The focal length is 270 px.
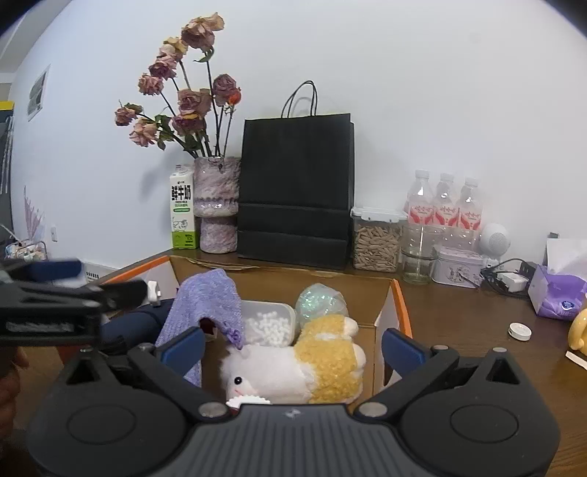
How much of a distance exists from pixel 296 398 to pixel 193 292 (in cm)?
11.5

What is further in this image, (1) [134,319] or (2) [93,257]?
(2) [93,257]

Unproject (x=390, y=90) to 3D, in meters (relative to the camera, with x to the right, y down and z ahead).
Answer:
(0.227, -0.411, 0.518)

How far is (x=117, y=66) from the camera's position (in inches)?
27.82

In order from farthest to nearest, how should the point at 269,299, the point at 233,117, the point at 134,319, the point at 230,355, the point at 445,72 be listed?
the point at 233,117, the point at 445,72, the point at 269,299, the point at 134,319, the point at 230,355

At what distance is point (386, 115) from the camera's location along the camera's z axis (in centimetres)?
54.3

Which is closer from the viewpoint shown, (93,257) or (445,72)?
(445,72)

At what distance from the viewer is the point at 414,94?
504 mm

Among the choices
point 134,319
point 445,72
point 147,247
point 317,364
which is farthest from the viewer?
point 147,247

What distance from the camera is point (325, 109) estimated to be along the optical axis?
1.906 ft

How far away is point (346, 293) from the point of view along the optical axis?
323 millimetres

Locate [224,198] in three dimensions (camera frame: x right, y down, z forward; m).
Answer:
(-0.162, -0.156, 0.611)

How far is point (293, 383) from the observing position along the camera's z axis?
0.605ft

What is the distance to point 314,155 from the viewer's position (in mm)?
523

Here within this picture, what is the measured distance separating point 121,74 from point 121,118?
464 mm

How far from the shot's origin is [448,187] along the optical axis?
1.739 ft

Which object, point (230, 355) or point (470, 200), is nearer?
point (230, 355)

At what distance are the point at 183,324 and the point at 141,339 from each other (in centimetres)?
6.6

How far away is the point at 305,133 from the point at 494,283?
0.519 meters

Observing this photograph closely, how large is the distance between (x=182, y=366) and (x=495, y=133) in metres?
0.733

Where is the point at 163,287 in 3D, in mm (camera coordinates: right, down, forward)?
(-189, 32, 362)

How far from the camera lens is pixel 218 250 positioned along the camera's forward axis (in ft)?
2.152

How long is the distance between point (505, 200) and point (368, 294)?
1.643ft
